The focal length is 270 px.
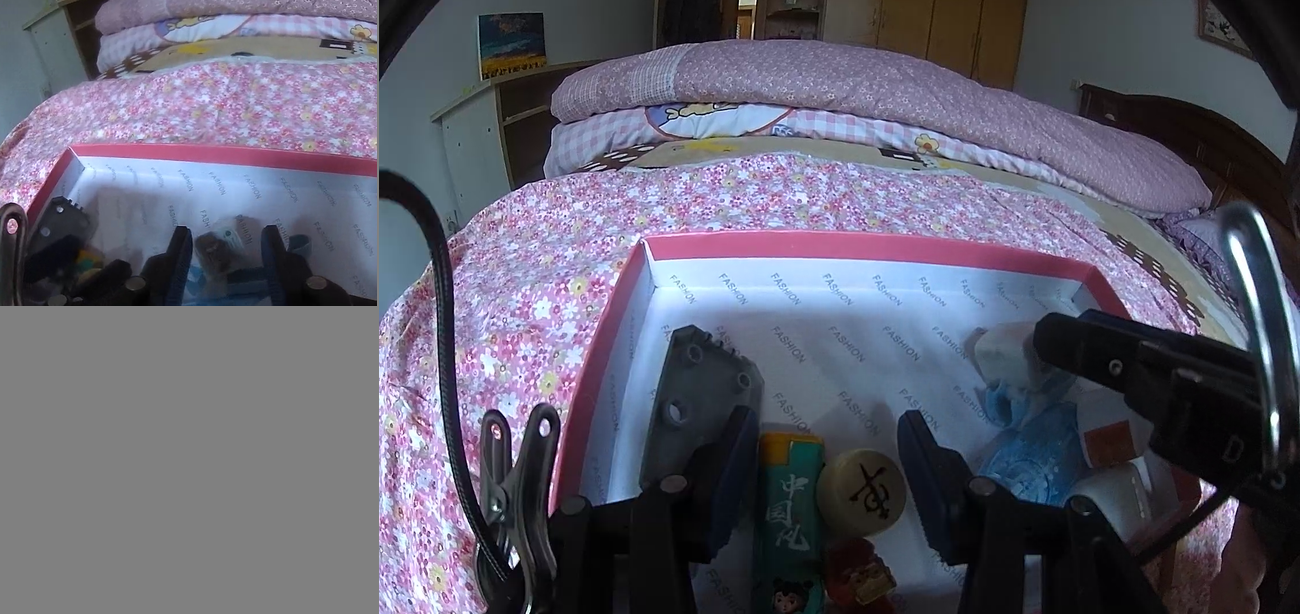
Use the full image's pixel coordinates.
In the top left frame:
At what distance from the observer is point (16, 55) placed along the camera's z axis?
1.225m

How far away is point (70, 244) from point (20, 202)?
0.139m

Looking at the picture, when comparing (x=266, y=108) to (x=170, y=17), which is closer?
(x=266, y=108)

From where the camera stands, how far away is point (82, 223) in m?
0.205

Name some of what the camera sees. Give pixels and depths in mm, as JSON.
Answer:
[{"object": "blurred charger", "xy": [224, 251], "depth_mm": 154}]

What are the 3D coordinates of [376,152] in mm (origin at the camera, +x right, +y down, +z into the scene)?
(173, -3, 201)

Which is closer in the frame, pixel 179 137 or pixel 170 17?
pixel 179 137

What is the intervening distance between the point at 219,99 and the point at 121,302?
0.287 metres

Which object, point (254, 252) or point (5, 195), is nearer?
point (254, 252)

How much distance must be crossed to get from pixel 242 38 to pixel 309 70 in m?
0.305

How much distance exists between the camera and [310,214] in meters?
0.160

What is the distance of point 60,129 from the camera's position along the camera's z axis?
0.418 m

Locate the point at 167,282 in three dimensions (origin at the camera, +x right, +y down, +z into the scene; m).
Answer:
(-0.008, 0.042, 0.079)

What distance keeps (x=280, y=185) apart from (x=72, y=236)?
16.6cm

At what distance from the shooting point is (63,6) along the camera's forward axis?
108.1 centimetres

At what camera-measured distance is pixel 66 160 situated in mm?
249

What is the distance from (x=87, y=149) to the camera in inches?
9.62

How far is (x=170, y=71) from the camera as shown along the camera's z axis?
0.402 meters
